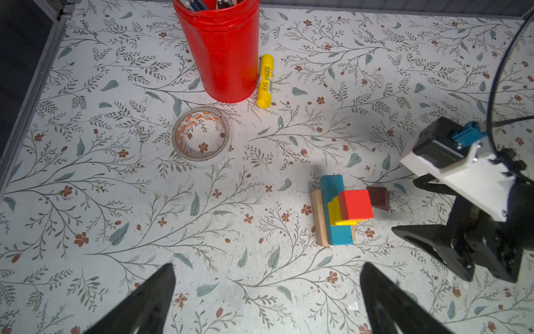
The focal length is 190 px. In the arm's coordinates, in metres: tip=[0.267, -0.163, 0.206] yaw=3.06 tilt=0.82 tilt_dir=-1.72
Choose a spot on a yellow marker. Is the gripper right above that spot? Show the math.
Yellow marker: at (267, 60)
Spot straight below the gripper: (256, 253)
Gap right in the image ~ 0.018 m
Gap up in the image ~ 0.315 m
Image right, in the arm's axes = (cos(yaw), sin(yaw)) = (cos(3.06), sin(3.06)) = (-0.997, 0.082)
Image up, in the arm's axes = (-sin(yaw), cos(yaw)) = (-0.082, -0.997)
Move = gap right * image right + gap up * image up = 0.018 * (-0.997, 0.082) + 0.315 * (-0.082, -0.997) = (-0.044, -0.313) m
New position = tip + move = (0.267, -0.163) + (-0.044, -0.313) = (0.223, -0.476) m
Distance to move = sqrt((-0.044)**2 + (-0.313)**2) = 0.316 m
Lined up (within 0.02 m)? 0.316 >= 0.02, so no
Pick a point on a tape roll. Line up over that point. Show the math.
Tape roll: at (201, 130)
Spot straight below the gripper: (256, 253)
Gap right in the image ~ -0.099 m
Gap up in the image ~ 0.189 m
Image right, in the arm's axes = (cos(yaw), sin(yaw)) = (cos(3.06), sin(3.06)) = (-0.997, 0.082)
Image up, in the arm's axes = (-sin(yaw), cos(yaw)) = (-0.082, -0.997)
Move = gap right * image right + gap up * image up = -0.099 * (-0.997, 0.082) + 0.189 * (-0.082, -0.997) = (0.083, -0.197) m
New position = tip + move = (0.267, -0.163) + (0.083, -0.197) = (0.350, -0.360) m
Distance to move = sqrt(0.083**2 + (-0.197)**2) = 0.214 m
Already lined up (within 0.02 m)? 0.214 >= 0.02, so no
